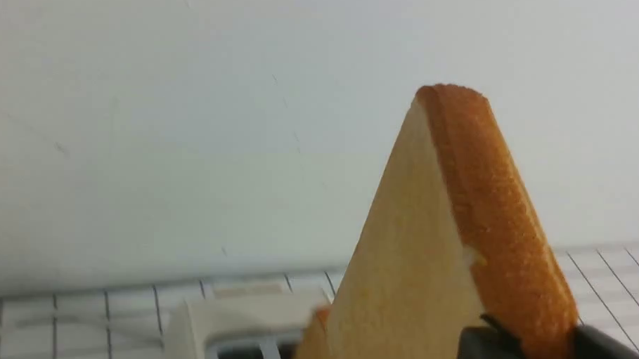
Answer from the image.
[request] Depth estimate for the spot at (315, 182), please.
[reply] approx. 24.6 inches
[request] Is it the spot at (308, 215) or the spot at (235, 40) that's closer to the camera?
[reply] the spot at (235, 40)
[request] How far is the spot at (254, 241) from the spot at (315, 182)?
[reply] approx. 3.7 inches
